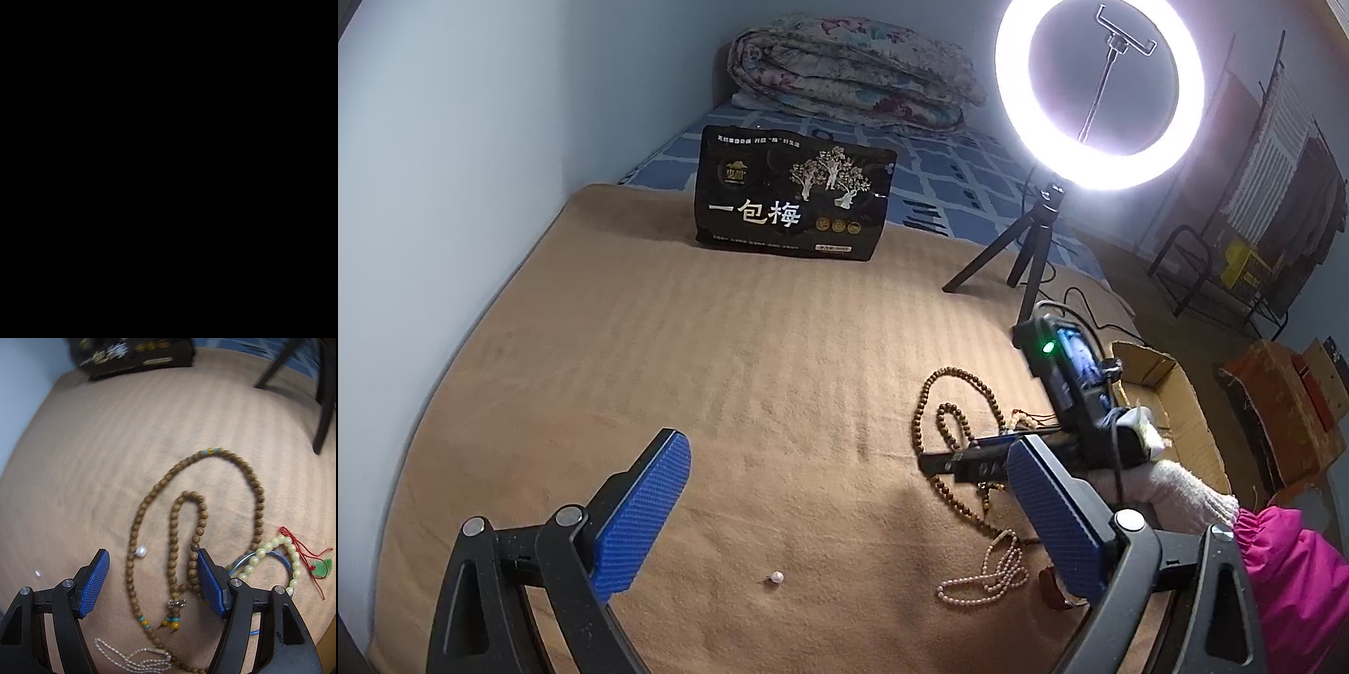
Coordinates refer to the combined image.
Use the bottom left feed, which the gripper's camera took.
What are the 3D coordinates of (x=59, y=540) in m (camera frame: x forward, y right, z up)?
(0.145, -0.120, -0.039)

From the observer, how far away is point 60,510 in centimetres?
15.4

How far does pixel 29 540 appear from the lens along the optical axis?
15.7 centimetres

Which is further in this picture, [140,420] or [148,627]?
[140,420]

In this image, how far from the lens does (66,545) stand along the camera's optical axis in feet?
0.464

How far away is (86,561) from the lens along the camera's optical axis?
5.23 inches

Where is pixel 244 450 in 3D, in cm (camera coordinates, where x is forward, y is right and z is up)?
(13.1, 7.3, 5.1)

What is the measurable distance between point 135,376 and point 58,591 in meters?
0.290

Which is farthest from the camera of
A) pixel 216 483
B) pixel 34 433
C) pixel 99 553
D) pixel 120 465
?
pixel 34 433

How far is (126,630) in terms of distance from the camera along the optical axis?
0.109 m

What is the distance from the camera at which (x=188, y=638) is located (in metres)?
0.099

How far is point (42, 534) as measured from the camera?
0.502 ft

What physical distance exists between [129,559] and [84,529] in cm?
5.8

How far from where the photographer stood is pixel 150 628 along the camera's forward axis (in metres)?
0.107

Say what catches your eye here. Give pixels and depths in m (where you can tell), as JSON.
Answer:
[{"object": "long brown wooden bead necklace", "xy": [260, 498]}, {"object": "tan ribbed blanket", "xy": [103, 454], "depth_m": 0.159}, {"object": "pale yellow bead bracelet", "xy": [271, 544]}, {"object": "single loose white pearl", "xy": [140, 552], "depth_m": 0.124}]

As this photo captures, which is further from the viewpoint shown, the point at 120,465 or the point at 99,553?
the point at 120,465

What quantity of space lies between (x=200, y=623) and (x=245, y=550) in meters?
0.069

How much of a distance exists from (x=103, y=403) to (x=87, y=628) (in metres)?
0.293
